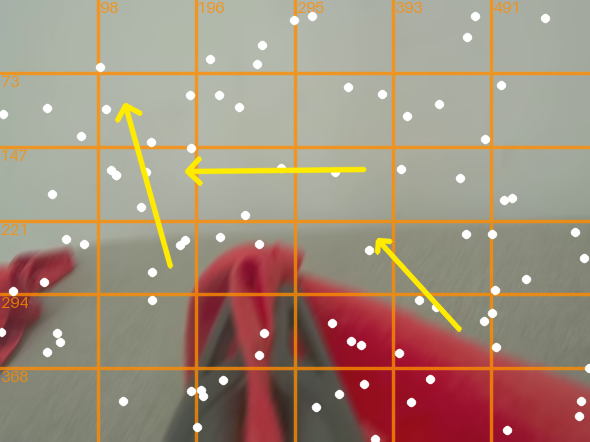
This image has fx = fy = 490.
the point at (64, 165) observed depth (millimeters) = 767
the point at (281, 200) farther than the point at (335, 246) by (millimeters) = 219
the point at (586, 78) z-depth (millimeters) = 440
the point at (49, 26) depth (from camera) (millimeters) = 653
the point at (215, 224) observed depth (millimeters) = 696
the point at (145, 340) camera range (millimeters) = 355
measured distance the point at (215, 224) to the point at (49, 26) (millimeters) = 334
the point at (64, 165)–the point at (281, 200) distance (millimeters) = 376
